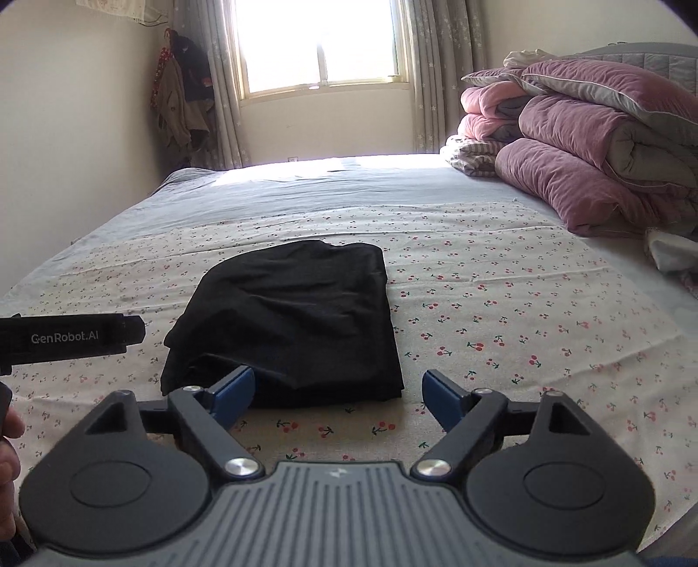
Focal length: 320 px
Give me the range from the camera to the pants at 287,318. 349 mm
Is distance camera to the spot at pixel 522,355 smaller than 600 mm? Yes
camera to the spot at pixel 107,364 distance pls 328 mm
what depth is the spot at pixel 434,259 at 485 mm
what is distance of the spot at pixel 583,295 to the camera 362 mm
